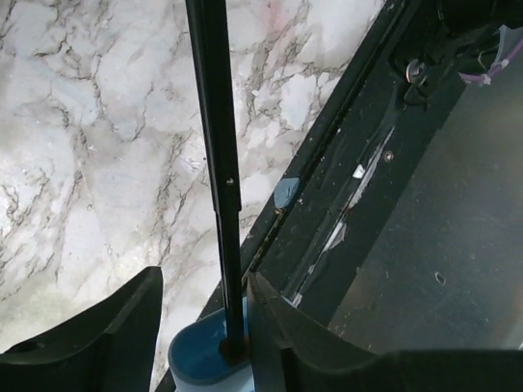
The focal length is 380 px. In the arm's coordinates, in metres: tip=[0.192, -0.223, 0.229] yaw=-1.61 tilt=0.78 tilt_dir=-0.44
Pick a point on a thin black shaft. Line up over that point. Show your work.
Thin black shaft: pixel (207, 15)
Going straight down, the gripper lands at: (201, 282)
Offset right in the image ~ -0.016 m
Offset up in the image ~ 0.076 m
Image right, in the arm's axes = (cos(yaw), sin(yaw)) = (cos(-1.61), sin(-1.61)) = (-0.039, -0.999)
Image up, in the arm's axes = (-sin(yaw), cos(yaw)) = (0.999, -0.039)
Move = offset right * image right + offset up * image up = -0.016 * (-0.039, -0.999) + 0.076 * (0.999, -0.039) = (0.077, 0.013) m
Goal = tip + move = (0.192, -0.223) + (0.077, 0.013) = (0.269, -0.210) m
Distance to move = sqrt(0.077**2 + 0.013**2) = 0.078 m
Lined up before moving (within 0.02 m)? 0.078 >= 0.02, so no
